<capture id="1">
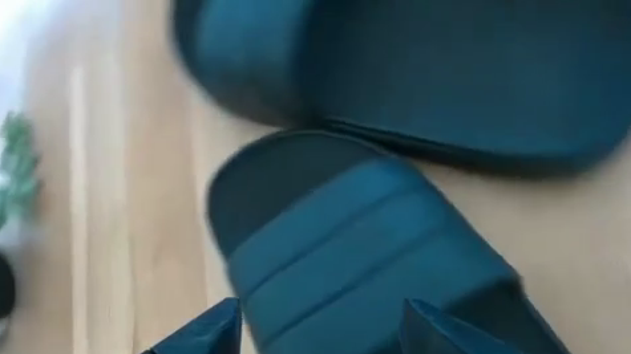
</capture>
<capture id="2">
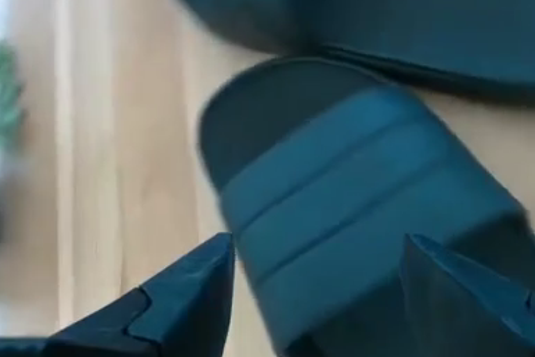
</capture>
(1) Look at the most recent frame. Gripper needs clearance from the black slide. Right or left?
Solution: left
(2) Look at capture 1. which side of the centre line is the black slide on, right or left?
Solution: right
